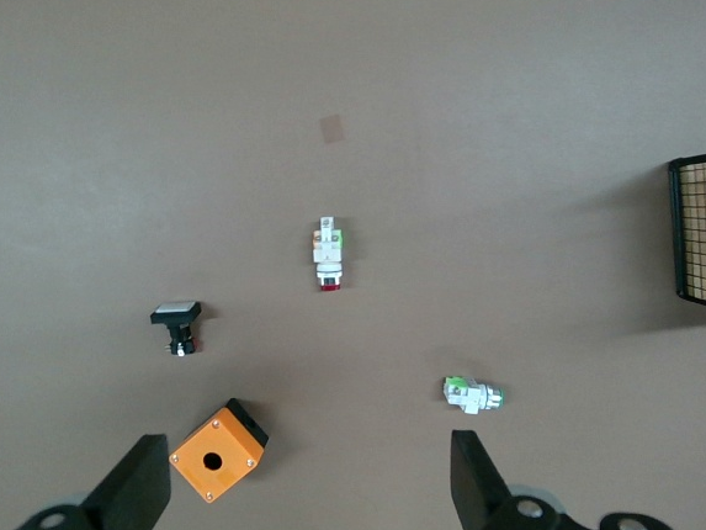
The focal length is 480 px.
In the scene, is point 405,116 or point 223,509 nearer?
point 405,116

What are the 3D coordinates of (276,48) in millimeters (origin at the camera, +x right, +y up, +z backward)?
(-87, 245, -536)

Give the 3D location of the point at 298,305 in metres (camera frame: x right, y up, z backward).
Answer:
(-0.065, -0.047, -0.567)

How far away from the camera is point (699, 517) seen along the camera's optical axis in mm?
573

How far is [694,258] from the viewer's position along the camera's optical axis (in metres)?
0.527

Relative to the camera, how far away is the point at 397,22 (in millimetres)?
527

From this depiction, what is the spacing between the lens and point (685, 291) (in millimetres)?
534

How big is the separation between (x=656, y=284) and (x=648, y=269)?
19mm

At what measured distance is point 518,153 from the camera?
1.764 ft

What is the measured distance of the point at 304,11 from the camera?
0.530 metres

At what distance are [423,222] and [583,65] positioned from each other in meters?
0.243

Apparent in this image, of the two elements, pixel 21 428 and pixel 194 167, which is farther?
pixel 21 428

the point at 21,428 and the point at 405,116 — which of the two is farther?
the point at 21,428

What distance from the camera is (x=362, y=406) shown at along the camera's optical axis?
577mm

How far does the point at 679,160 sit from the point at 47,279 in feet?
2.440

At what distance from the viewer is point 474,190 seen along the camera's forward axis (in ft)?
1.785

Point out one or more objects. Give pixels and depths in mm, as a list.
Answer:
- red button (329, 256): 529 mm
- orange box (217, 451): 524 mm

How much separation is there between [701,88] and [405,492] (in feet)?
1.870
